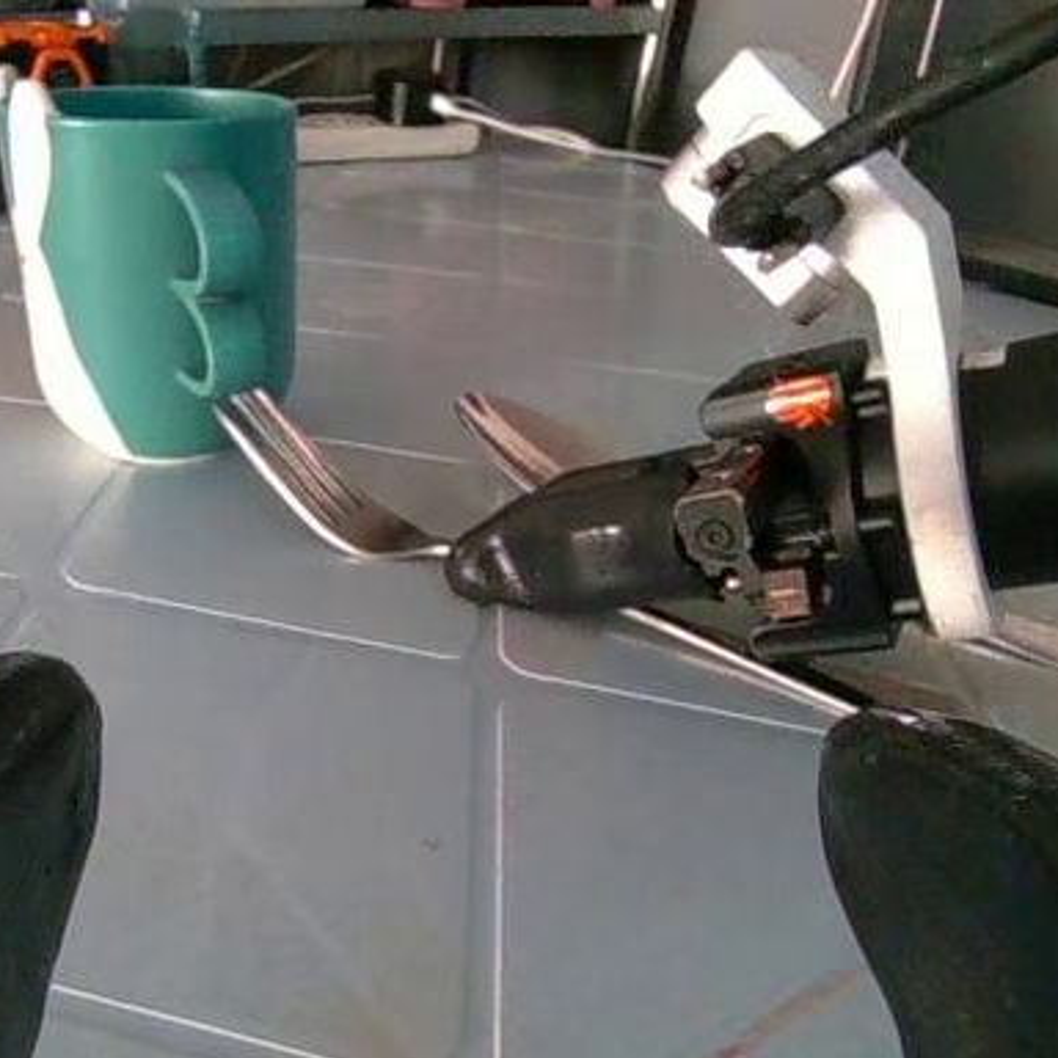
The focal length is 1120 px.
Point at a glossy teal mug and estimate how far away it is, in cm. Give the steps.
Location: (152, 265)
Endpoints: (20, 272), (296, 272)
Apparent size = 296 - 20 = 276 px
True size: about 7.7 cm
Depth = focal length * true size / apparent size = 1120 * 7.7 / 276 = 31.2 cm
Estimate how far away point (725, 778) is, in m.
0.215
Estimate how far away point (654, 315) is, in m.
0.482
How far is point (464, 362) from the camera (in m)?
0.417
